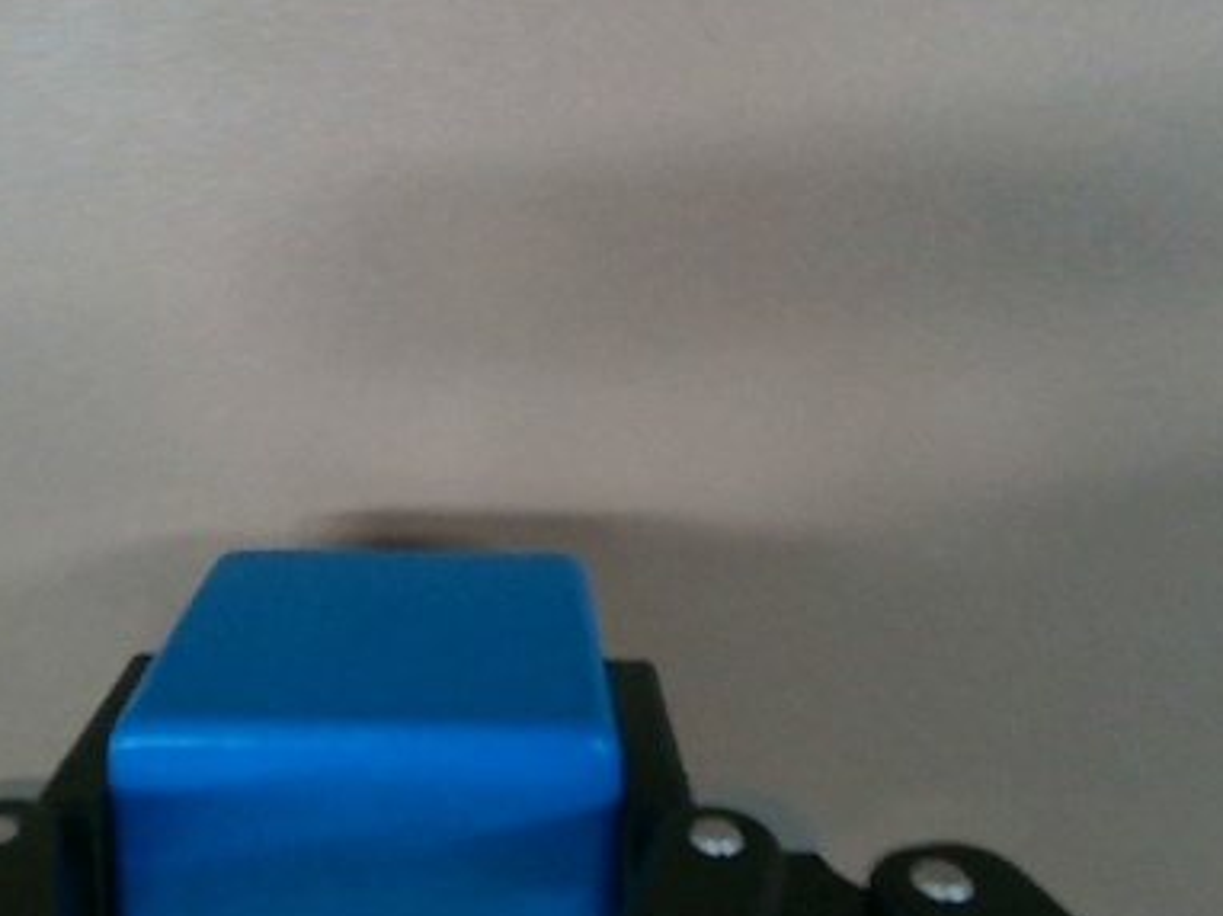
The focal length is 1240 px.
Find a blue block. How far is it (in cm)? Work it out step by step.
Position in the image: (369, 760)
Edges: (113, 795), (619, 795)
Apparent size = 619 − 113 = 506 px
Real size ≈ 5.0 cm
Distance = focal length × real size / apparent size = 1240 × 5.0 / 506 = 12.3 cm
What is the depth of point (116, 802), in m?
0.12
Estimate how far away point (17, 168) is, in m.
0.19
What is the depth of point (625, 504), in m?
0.19
